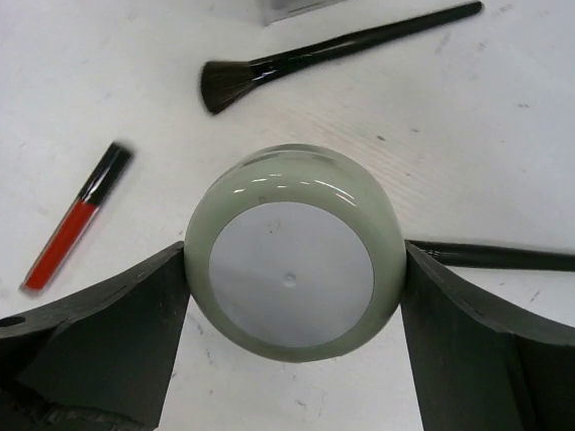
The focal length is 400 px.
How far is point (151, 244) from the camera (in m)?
0.24
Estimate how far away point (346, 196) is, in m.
0.12
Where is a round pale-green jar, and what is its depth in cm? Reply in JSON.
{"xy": [292, 264], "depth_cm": 12.5}
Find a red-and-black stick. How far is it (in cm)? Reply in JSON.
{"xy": [75, 226], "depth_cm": 23.2}
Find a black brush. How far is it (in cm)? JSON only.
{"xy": [343, 47], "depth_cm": 23.6}
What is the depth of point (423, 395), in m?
0.12
